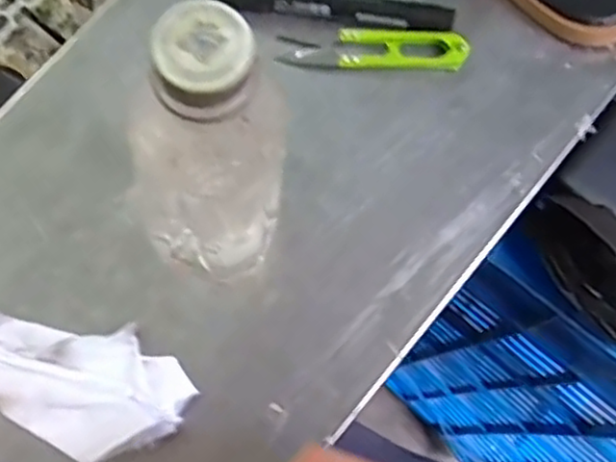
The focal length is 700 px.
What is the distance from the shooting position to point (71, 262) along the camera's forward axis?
348mm

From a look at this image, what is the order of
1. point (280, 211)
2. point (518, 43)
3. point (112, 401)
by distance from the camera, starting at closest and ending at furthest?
point (112, 401) → point (280, 211) → point (518, 43)

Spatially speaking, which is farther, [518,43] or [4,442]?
[518,43]

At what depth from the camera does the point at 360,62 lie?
38.8cm

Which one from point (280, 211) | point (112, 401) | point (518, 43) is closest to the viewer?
point (112, 401)

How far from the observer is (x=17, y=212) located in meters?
0.345

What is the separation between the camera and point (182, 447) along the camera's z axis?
333mm

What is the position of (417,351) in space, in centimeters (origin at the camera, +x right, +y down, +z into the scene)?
(12.1, 13.6, 79.3)

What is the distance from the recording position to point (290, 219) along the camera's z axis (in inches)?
14.38

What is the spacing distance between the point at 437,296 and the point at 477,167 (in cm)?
7.6

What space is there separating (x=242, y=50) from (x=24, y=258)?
0.204m

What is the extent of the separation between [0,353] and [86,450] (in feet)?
0.210

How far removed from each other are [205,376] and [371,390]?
0.271 feet

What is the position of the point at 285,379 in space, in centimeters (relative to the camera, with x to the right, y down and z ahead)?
(-1.2, 7.5, 34.6)

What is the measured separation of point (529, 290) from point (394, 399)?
64.4cm

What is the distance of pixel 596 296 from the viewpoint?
465 millimetres

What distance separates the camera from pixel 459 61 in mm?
392

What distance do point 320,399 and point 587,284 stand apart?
0.213 meters

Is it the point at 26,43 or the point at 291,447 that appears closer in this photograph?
the point at 291,447

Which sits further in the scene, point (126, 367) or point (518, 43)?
point (518, 43)

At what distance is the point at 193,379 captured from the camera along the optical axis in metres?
0.339

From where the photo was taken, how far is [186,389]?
33.6 centimetres

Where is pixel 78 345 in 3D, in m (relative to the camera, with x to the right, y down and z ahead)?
(-0.113, 0.056, 0.332)
